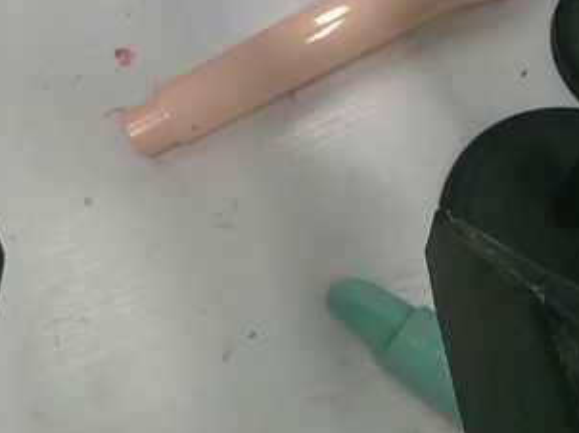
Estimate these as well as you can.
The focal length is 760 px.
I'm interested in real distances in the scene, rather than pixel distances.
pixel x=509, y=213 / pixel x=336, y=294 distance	8.5 cm.
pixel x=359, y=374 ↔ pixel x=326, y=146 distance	11.0 cm.
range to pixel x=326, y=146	37.6 cm.
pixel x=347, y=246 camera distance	35.8 cm.
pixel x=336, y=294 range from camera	33.3 cm.
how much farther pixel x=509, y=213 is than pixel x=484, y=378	21.8 cm.
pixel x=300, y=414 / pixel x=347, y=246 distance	7.8 cm.
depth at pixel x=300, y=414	33.6 cm.
